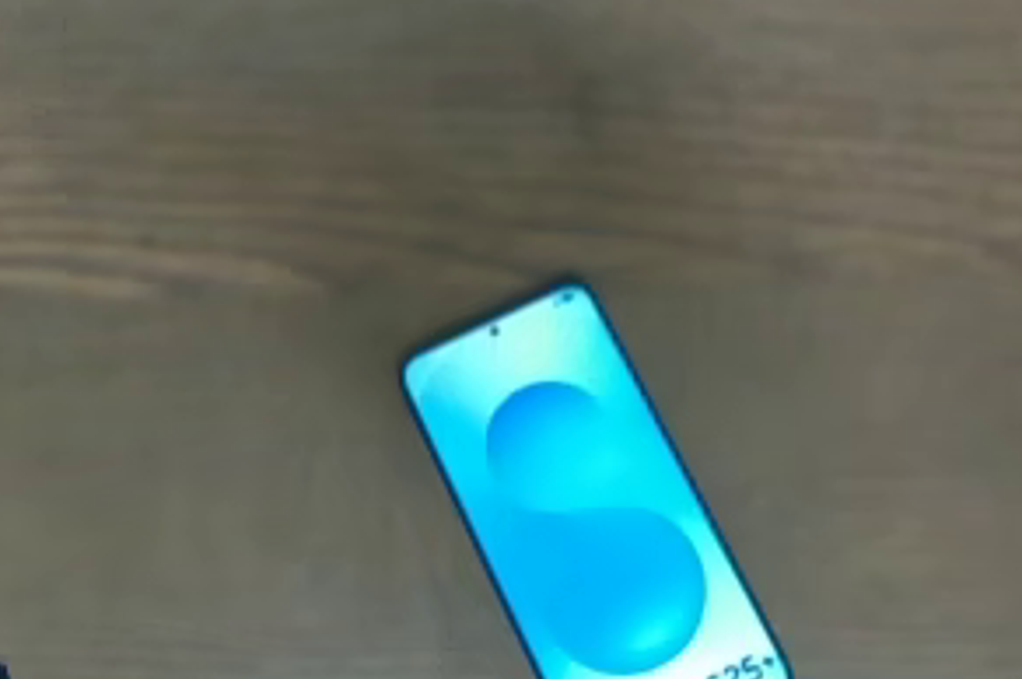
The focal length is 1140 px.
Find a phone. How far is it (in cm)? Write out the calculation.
Pixel: (659, 663)
Endpoints: (494, 579), (691, 481)
Size in pixels = sqrt((691 - 494)^2 + (579 - 481)^2) = 220 px
Physical size: about 7.4 cm
Distance from the camera = focal length * physical size / size in pixels = 1140 * 7.4 / 220 = 38.3 cm
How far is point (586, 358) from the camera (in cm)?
39.4
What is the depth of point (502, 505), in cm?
38.1
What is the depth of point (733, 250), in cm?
41.7
